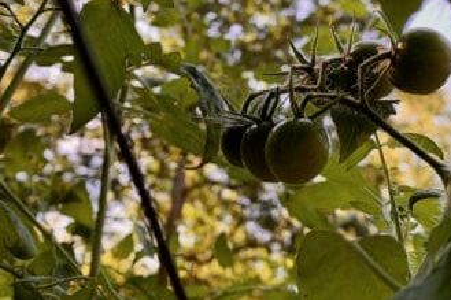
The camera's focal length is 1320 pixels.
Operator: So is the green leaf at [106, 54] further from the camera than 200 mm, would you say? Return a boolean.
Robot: True
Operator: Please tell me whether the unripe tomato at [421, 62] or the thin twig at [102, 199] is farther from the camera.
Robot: The thin twig
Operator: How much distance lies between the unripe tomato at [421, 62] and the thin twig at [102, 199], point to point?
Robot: 335 mm
